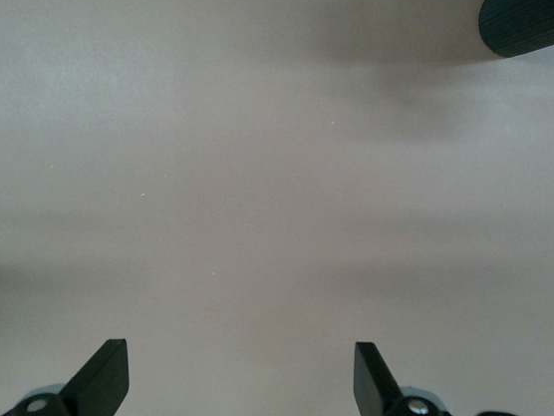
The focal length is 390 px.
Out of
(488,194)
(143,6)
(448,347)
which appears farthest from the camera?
(448,347)

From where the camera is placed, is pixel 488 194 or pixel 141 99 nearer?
pixel 141 99

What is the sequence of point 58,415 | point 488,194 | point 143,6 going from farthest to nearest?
1. point 488,194
2. point 143,6
3. point 58,415

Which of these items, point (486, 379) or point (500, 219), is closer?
point (500, 219)

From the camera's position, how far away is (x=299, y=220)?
1.834 ft

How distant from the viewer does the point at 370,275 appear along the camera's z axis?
0.58 metres

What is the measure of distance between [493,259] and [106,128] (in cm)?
59.3

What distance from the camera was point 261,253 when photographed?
0.57m

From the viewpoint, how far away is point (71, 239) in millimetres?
556

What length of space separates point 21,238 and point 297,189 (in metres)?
0.41

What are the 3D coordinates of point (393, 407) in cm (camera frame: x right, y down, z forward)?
(3.3, 5.6, 10.8)

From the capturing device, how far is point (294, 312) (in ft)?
1.92

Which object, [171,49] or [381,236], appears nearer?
[171,49]

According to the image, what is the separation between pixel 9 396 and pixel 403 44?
79.6 centimetres

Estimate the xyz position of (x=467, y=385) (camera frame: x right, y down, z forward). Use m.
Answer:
(0.306, 0.285, 0.615)

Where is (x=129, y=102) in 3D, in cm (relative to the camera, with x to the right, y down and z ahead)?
(-20.2, -14.4, 52.2)

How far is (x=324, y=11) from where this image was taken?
0.51 m

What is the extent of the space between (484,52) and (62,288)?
690mm

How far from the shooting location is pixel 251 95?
20.65 inches

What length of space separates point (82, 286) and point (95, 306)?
0.119 feet

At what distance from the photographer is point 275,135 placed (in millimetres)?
535

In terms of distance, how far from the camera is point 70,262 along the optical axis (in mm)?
563

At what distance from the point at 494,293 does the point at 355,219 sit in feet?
0.81
